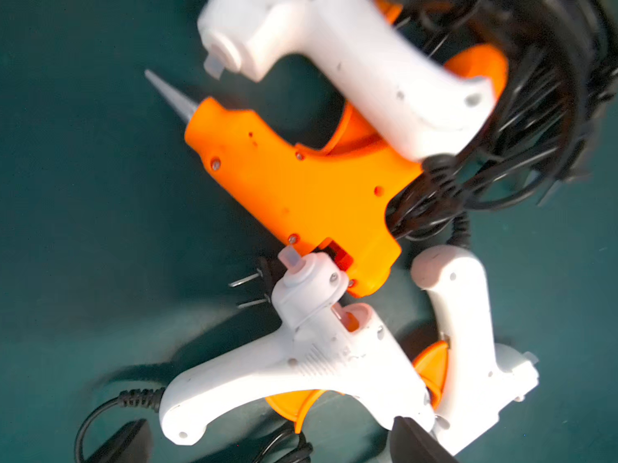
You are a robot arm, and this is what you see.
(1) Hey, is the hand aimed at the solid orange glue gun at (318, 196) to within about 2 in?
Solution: no
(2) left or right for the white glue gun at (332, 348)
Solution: Right, that's it.
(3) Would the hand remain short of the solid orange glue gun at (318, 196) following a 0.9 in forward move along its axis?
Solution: yes
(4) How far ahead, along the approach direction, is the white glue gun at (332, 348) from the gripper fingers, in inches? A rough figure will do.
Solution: 1 in.
